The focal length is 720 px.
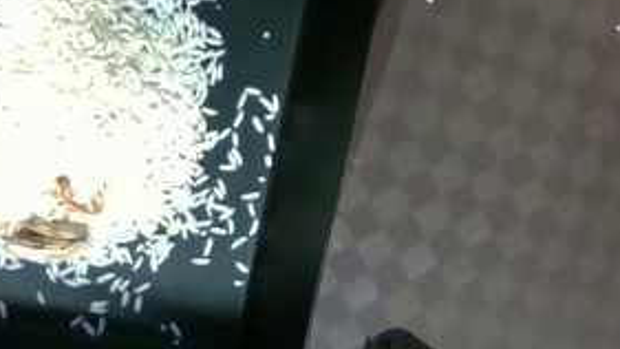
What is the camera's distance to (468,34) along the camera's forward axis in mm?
272

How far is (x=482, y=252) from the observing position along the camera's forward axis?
0.291 metres

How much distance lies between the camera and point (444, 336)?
0.961 feet

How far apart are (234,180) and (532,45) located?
0.396 ft

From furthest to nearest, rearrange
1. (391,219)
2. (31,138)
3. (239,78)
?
(391,219) > (239,78) > (31,138)

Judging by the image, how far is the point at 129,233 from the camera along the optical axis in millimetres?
248

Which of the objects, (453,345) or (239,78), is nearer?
(239,78)

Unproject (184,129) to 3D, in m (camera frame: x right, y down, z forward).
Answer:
(-0.044, -0.016, 0.247)

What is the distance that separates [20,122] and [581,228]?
0.705 feet

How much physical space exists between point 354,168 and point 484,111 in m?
0.054

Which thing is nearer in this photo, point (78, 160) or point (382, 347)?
point (382, 347)

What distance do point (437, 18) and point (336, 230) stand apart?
0.084 meters

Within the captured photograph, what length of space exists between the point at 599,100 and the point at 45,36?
20.7 centimetres

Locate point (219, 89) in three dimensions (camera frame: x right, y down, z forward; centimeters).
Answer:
(-3.2, -3.0, 24.9)

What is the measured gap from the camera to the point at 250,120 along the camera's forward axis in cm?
25.5

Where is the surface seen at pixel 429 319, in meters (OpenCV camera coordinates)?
(0.043, 0.054, 0.289)

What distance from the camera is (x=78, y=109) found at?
0.232m

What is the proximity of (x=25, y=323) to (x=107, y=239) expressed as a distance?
41mm

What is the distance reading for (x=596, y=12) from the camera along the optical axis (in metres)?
0.287

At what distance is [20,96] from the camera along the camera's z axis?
22.5 cm

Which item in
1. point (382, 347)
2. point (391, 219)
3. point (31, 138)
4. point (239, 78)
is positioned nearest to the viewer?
point (382, 347)

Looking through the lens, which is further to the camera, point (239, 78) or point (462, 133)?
point (462, 133)

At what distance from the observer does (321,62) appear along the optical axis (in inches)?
9.83
